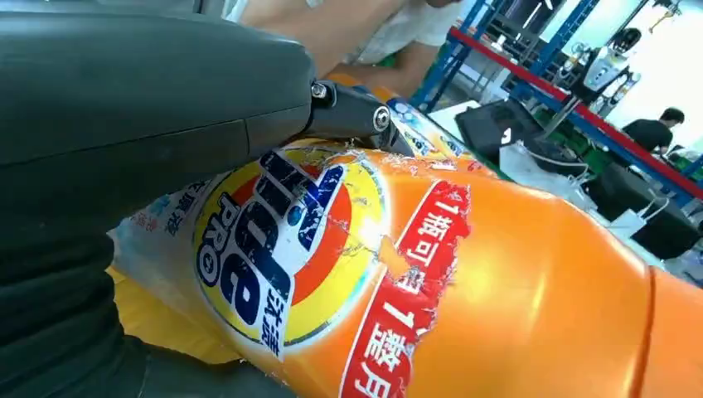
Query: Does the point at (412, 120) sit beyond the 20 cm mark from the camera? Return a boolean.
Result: true
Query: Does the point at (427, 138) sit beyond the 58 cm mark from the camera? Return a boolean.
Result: false
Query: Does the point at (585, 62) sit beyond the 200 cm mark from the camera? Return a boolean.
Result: true
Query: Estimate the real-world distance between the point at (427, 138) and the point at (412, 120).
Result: ~4.4 cm
